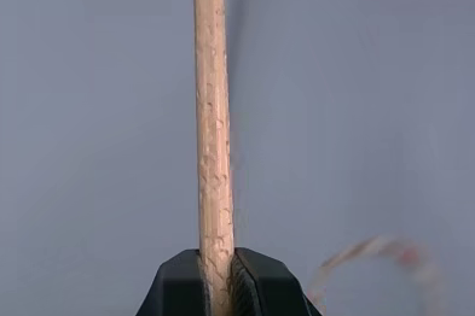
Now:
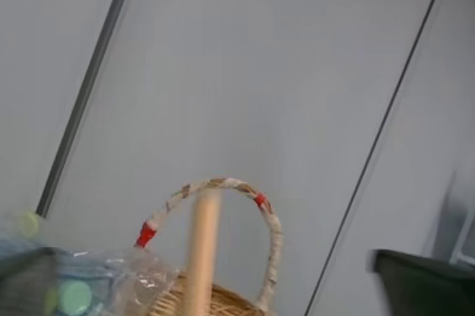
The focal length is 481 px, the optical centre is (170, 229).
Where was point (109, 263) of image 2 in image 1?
out of view
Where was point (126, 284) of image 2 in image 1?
out of view
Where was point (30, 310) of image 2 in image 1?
on the gripper
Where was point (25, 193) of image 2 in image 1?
hidden
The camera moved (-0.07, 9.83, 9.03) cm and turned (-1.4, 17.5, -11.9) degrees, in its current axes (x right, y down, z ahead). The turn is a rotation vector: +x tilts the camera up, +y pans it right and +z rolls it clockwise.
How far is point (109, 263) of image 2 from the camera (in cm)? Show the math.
In image 1: out of view, so can't triangulate
Depth by eye ~ 50.5 cm
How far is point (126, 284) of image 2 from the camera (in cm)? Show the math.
In image 1: out of view, so can't triangulate
Depth by eye ~ 50.2 cm
